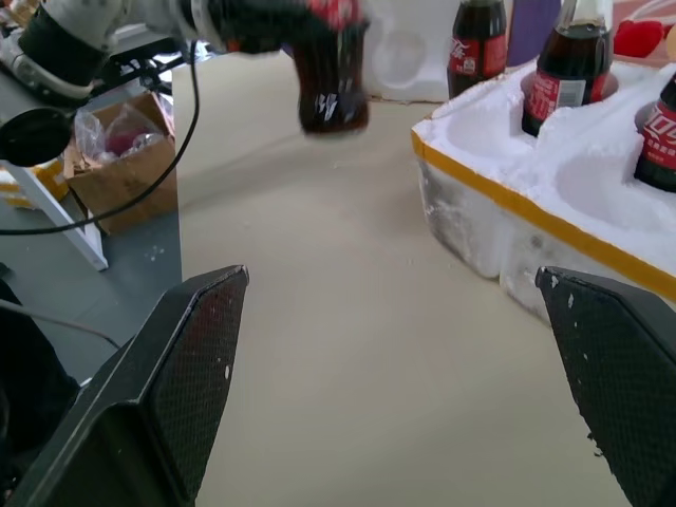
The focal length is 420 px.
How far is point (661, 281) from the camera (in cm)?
18.8
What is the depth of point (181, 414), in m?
0.06
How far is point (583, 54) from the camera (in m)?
0.28
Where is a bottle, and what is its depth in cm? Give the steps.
Location: (576, 57)
Edge pixels: (538, 57), (605, 78)
Size in the image = √((605 - 538)² + (78 - 57)²) = 70 px
Actual size ≈ 4.7 cm
Distance from the camera = focal length × actual size / size in the image = 420 × 4.7 / 70 = 28.2 cm
